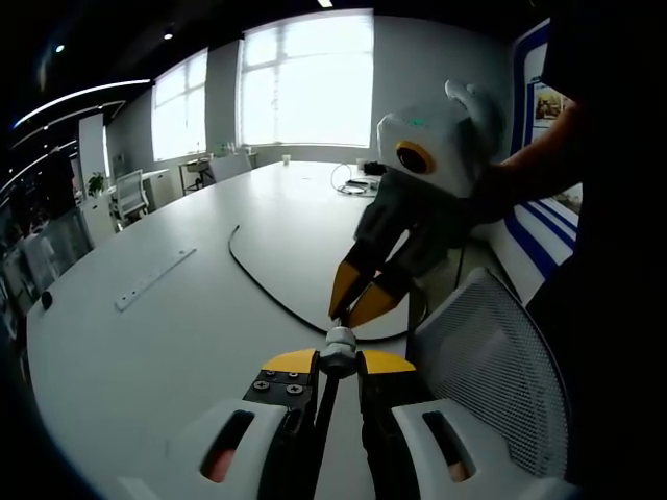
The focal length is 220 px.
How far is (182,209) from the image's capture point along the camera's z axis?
83.3 cm

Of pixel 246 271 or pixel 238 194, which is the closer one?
pixel 246 271

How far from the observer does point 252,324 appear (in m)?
0.34

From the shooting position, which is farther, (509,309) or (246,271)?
(246,271)

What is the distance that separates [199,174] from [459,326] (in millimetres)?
3649

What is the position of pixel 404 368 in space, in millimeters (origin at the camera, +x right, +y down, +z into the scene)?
(31, 52, 86)

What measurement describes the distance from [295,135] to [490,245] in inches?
107.98

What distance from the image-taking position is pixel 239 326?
1.099ft

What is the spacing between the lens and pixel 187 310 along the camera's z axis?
13.63 inches

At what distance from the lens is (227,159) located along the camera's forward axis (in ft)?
4.85

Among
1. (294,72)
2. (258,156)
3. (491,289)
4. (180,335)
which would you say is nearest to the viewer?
(491,289)

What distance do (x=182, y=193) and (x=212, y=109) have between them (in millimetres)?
1448

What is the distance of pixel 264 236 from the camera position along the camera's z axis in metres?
0.62

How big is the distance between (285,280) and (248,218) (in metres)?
0.39

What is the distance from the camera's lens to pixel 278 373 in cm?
8.4

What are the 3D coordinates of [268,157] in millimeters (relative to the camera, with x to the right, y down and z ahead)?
(-891, -1232, 2596)

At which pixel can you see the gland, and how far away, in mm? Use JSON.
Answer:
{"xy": [339, 348], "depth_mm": 112}

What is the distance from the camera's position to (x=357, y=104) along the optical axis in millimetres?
2056
